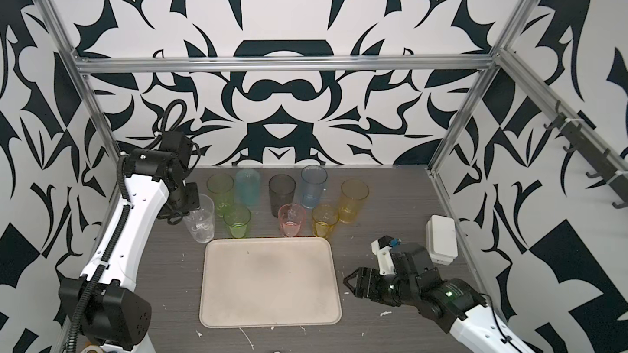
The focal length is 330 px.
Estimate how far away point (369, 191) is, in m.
0.99
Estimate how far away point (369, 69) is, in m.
1.00
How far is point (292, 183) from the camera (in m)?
1.02
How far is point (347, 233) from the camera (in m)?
1.06
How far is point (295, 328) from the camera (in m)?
0.87
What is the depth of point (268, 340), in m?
0.85
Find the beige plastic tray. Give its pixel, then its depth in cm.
(268, 281), 94.1 cm
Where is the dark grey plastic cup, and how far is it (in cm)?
(281, 187), 101.5 cm
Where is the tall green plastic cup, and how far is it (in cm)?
(221, 186), 100.1 cm
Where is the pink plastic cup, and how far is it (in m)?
(292, 218), 1.063 m
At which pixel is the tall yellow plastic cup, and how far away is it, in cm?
(353, 192), 98.9 cm
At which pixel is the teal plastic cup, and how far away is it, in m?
(247, 180), 1.105 m
